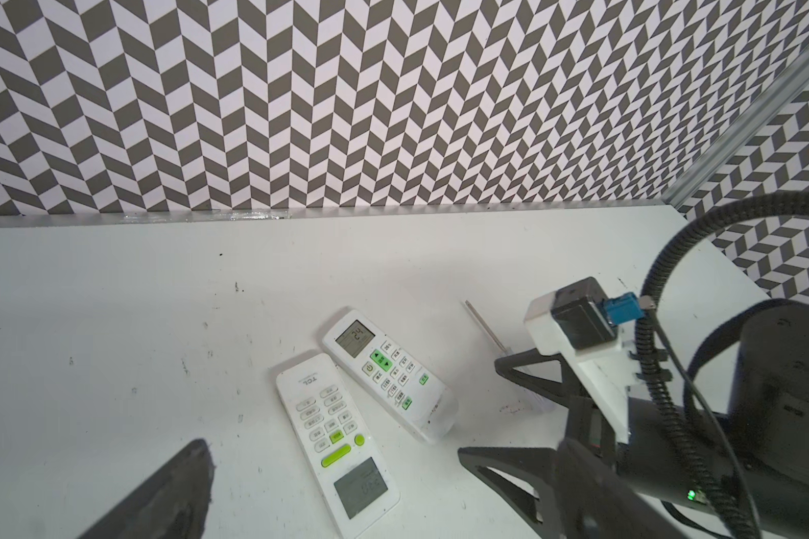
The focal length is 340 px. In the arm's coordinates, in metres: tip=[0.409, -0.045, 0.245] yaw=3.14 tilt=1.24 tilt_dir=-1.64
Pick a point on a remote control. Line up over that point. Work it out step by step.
Remote control: at (360, 491)
Where the gripper would land: below the picture
Gap right in the picture: about 0.034 m
Gap up in the picture: about 0.040 m
Picture right, in the arm's axes = (cos(yaw), sin(yaw)) = (cos(3.14), sin(3.14)) = (-1.000, 0.002)
Picture up, in the arm's axes = (-sin(yaw), cos(yaw)) = (-0.002, -1.000)
Move = gap right * picture right + gap up * picture up = 0.034 * (-1.000, 0.002) + 0.040 * (-0.002, -1.000) = (-0.034, -0.040) m
New position = tip + move = (0.409, -0.045) + (-0.034, -0.040) = (0.375, -0.085) m
Length of the move = sqrt((-0.034)^2 + (-0.040)^2) = 0.052 m
Lined up before moving (within 0.02 m)? 0.052 >= 0.02, so no
